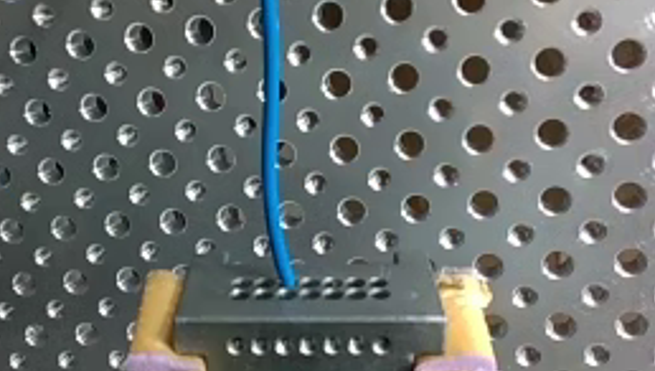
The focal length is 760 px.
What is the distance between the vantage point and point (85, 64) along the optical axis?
0.240 meters

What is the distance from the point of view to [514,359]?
0.795ft

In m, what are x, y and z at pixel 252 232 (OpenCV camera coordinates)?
(-0.024, 0.015, 0.246)

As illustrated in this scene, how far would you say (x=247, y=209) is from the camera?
0.244 meters

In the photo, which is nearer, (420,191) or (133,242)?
(420,191)

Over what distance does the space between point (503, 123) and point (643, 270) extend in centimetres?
6.0

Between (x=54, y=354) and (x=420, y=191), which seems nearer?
(x=420, y=191)

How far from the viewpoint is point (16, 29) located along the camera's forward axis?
241 mm

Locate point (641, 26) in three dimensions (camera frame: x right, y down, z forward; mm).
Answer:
(84, -43, 209)

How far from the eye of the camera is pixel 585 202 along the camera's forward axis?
0.224 metres

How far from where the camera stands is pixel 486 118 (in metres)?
0.222

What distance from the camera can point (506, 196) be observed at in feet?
0.747

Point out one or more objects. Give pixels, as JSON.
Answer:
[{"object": "blue cable", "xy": [270, 77]}, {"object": "black connector", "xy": [308, 321]}]

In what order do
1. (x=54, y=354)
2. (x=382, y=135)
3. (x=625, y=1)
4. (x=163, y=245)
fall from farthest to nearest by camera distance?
(x=54, y=354), (x=163, y=245), (x=382, y=135), (x=625, y=1)

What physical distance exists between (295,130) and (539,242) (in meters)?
0.080

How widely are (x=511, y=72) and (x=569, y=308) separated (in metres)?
0.074

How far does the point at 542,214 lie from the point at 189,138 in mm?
111

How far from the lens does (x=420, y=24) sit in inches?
8.58
